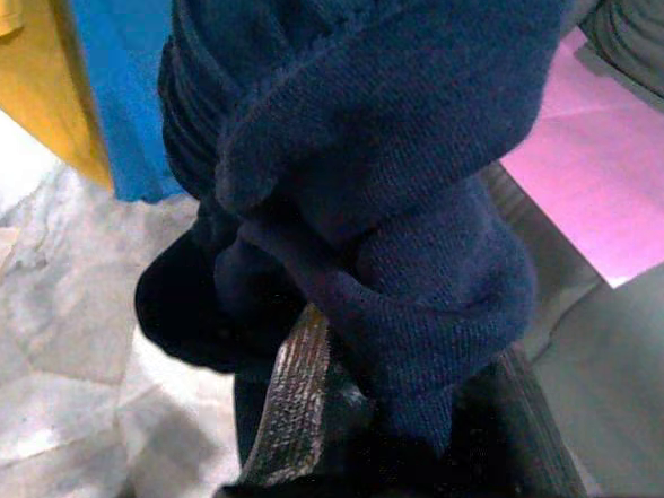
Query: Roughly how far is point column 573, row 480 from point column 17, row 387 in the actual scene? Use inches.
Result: About 38.2 in apart.
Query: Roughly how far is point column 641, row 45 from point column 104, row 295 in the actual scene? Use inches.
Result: About 46.2 in apart.
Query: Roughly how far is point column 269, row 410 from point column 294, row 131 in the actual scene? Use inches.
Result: About 1.5 in apart.
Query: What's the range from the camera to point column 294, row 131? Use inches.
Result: 2.4 in, roughly.
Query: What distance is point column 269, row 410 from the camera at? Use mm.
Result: Its depth is about 61 mm.
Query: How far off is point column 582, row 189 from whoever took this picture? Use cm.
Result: About 60.9 cm.
